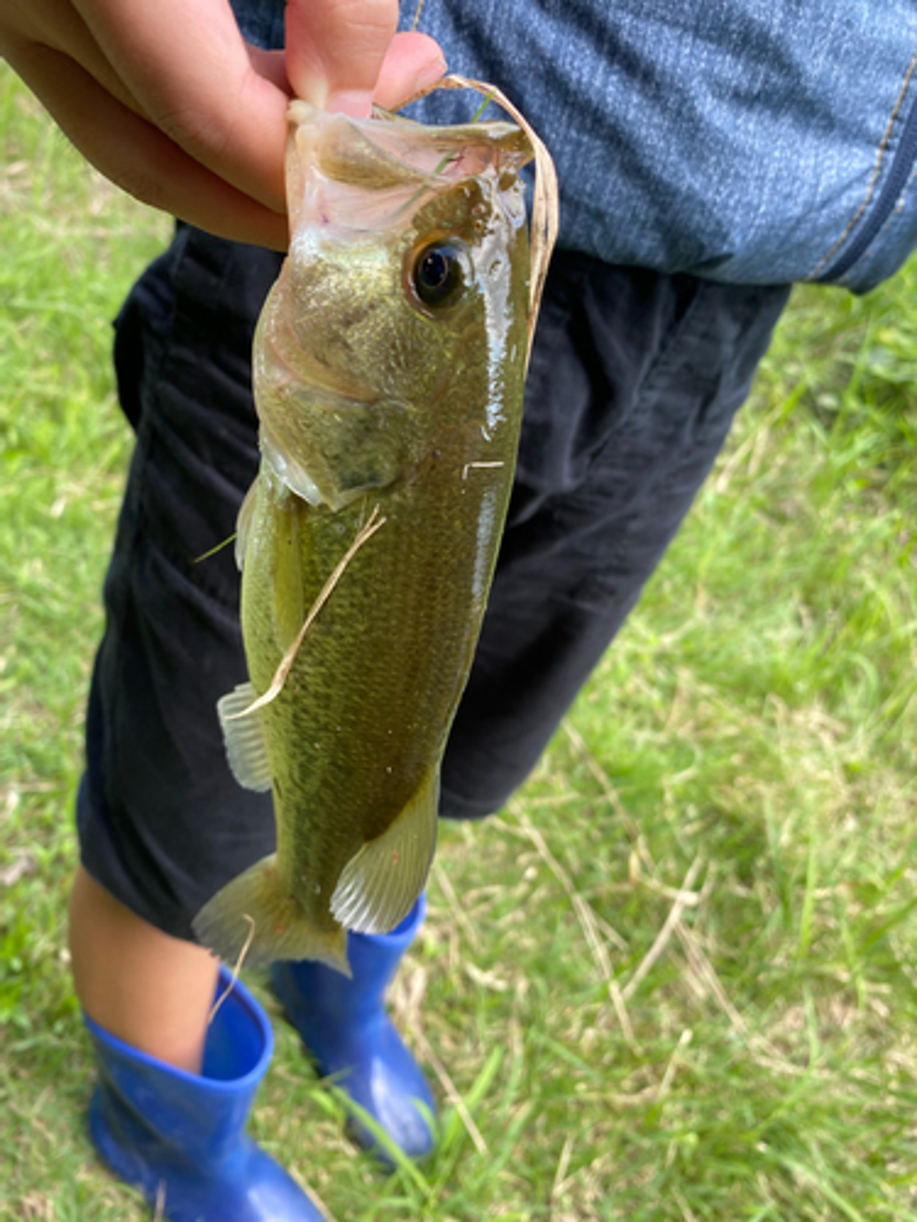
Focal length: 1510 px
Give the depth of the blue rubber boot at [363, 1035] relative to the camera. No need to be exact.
The camera sees the blue rubber boot at [363, 1035] at a depth of 105 centimetres.
